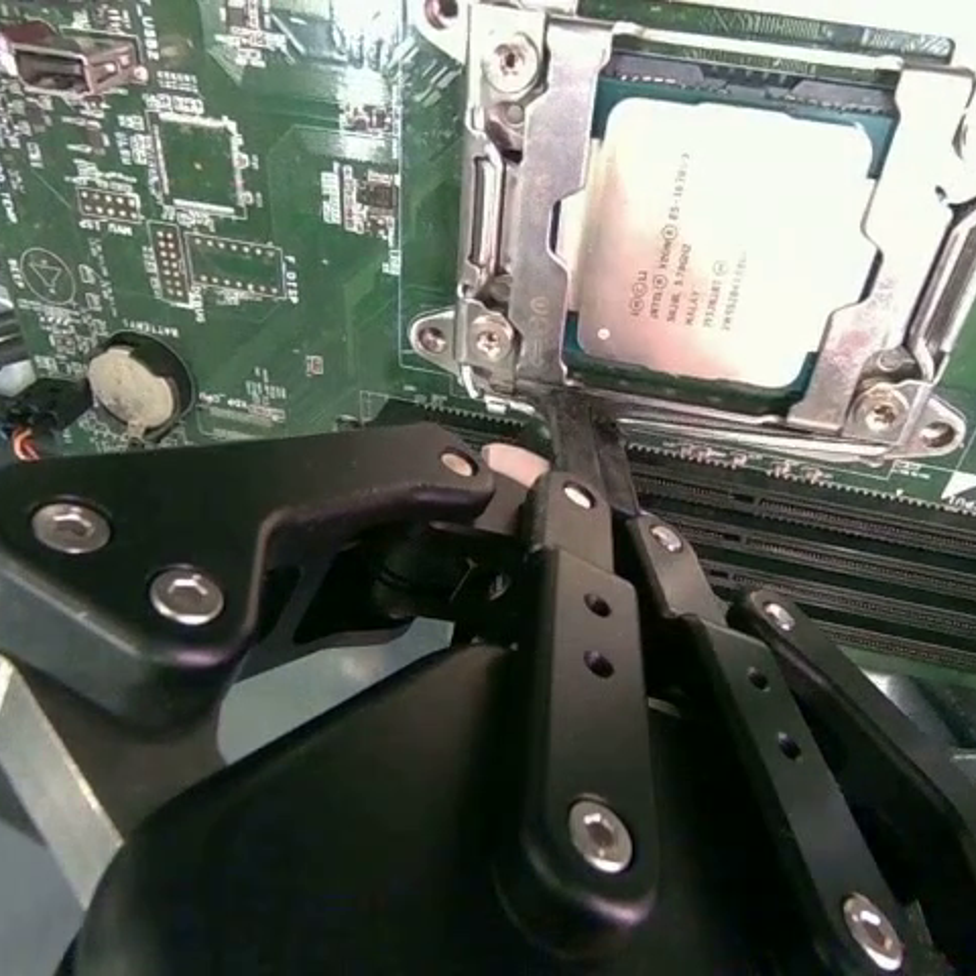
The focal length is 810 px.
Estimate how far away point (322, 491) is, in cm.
9.2
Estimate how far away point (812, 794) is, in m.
0.08
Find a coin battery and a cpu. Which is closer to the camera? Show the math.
Coin battery: pixel (135, 385), depth ≈ 17.3 cm
Cpu: pixel (733, 226), depth ≈ 12.5 cm
Compare the depths: 12.5 < 17.3
Closer: cpu
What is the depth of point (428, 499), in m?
0.10
